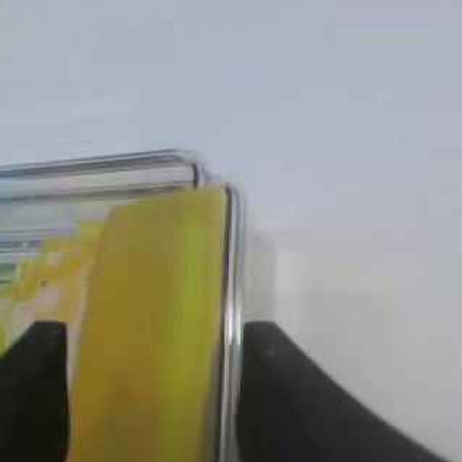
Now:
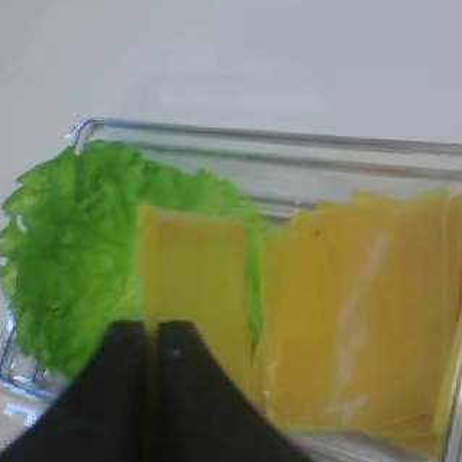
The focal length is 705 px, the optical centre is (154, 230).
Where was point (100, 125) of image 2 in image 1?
out of view
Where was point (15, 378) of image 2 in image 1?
out of view
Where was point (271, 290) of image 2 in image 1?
hidden
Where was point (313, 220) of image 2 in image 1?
[40, 267]
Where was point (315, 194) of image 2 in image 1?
[40, 232]
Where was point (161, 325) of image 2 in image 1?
on the gripper
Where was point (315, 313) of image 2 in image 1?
hidden
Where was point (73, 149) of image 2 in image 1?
out of view
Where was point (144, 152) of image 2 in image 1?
out of view
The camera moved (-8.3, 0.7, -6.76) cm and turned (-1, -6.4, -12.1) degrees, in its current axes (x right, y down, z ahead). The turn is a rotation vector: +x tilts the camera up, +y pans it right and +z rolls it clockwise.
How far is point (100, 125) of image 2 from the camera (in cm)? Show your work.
Match in image 1: out of view, so can't triangulate
Estimated depth ≈ 34.2 cm
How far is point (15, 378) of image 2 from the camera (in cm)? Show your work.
Match in image 1: out of view, so can't triangulate
Estimated depth ≈ 32.8 cm
